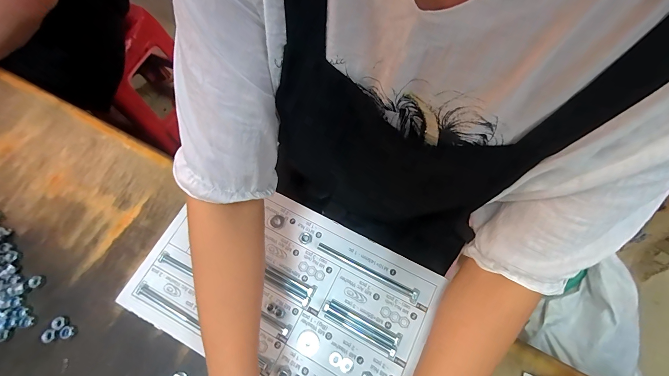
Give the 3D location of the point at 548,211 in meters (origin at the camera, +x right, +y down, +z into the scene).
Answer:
(0.189, 0.021, 0.261)

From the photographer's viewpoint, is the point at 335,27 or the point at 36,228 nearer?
the point at 335,27

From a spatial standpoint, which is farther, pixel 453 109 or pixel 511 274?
pixel 511 274

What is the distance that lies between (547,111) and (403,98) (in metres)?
0.100

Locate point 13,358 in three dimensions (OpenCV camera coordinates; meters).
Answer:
(-0.434, 0.231, 0.398)

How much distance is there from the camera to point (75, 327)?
1.340ft

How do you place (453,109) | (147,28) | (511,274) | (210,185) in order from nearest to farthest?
(453,109)
(210,185)
(511,274)
(147,28)

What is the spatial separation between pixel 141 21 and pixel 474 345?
1.241 meters

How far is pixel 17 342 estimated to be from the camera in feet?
1.323

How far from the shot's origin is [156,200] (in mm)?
471

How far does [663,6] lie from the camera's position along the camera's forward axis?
5.93 inches

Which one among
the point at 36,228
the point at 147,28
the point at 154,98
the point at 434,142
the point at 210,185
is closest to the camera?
the point at 434,142

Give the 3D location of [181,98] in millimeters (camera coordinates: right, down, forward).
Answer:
(-134, -79, 258)

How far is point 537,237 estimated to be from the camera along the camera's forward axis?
276 millimetres

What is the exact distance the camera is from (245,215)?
1.018 feet

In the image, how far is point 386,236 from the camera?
1.533 feet

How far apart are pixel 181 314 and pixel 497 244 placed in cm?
41.2

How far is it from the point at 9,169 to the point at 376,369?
664 mm

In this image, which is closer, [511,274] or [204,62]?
[204,62]

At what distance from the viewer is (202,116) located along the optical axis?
10.01 inches

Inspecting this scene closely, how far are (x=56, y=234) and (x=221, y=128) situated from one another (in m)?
0.411

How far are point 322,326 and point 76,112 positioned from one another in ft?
1.872

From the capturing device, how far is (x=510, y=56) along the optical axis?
18.1 cm
